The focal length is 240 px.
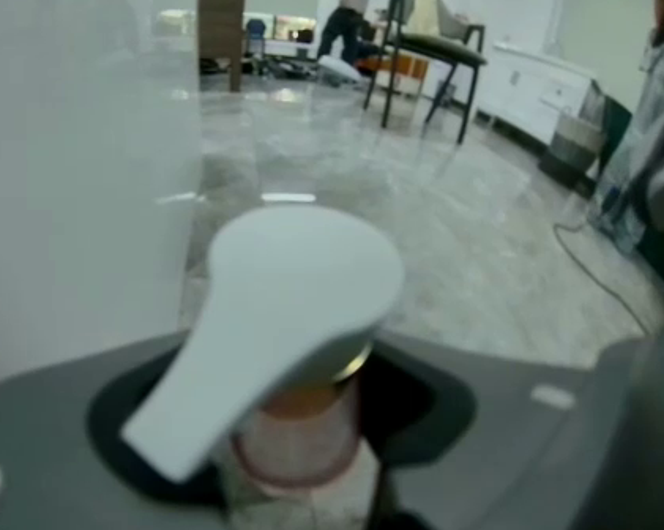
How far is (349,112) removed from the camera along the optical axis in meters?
1.058

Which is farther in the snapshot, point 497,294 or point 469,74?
point 469,74

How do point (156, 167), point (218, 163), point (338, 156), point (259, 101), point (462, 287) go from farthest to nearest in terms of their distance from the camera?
point (259, 101) → point (338, 156) → point (218, 163) → point (462, 287) → point (156, 167)

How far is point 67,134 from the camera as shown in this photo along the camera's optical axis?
5.3 centimetres

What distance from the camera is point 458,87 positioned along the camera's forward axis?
7.613 ft

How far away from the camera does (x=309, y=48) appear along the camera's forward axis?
12.134ft

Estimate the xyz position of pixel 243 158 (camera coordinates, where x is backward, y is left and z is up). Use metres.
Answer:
(-0.532, 0.220, 0.268)

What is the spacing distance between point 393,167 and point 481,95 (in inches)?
82.65

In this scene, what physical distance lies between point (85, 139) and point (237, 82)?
4.388 feet

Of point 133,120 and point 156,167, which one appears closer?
point 133,120

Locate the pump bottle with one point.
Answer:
[290, 436]

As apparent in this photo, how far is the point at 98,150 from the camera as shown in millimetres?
81

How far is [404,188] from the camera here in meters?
0.598

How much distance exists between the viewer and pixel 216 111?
2.471ft

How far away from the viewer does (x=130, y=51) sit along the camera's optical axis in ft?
0.272

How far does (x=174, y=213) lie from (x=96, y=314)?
19.4 centimetres

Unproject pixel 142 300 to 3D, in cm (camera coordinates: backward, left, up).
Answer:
(-15.7, 14.8, -3.6)

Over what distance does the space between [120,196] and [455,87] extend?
3.096m
